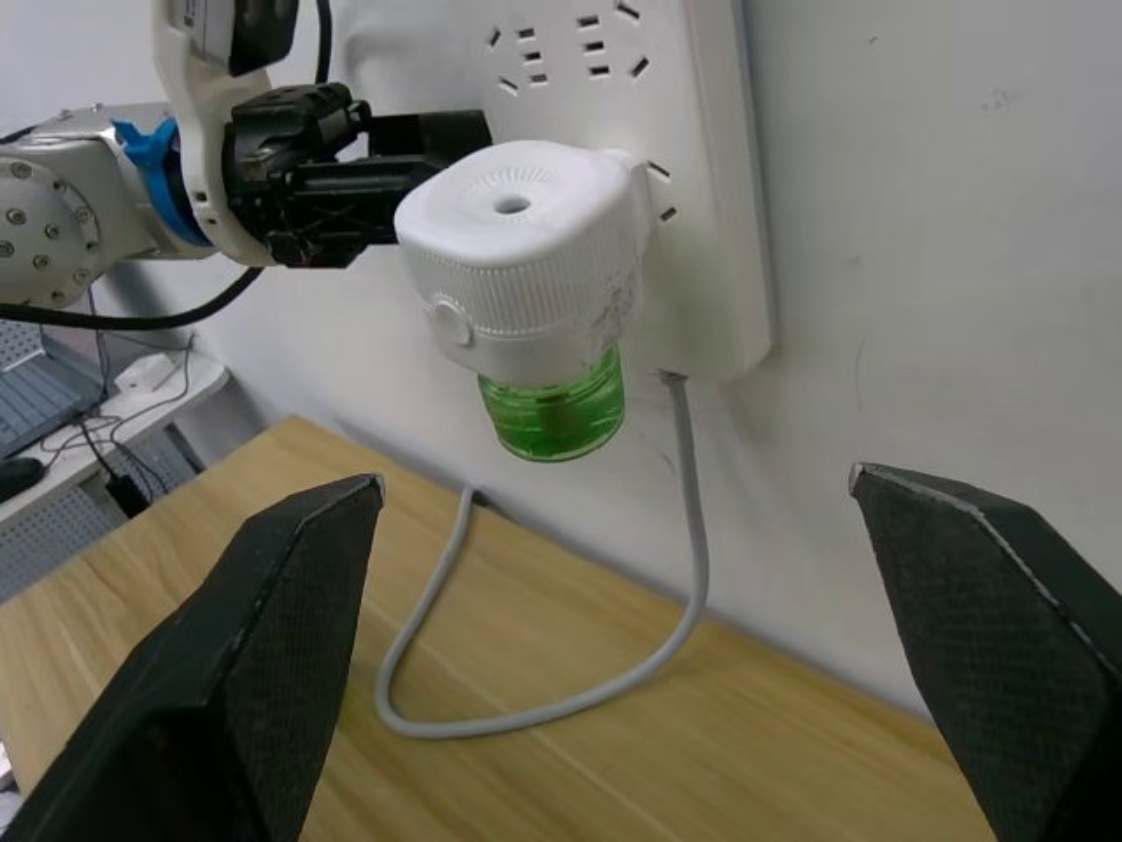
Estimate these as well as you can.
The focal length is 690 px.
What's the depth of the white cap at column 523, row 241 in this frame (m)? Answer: 0.145 m
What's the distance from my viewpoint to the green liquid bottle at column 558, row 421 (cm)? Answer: 18.5 cm
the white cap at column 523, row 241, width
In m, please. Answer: 0.058 m
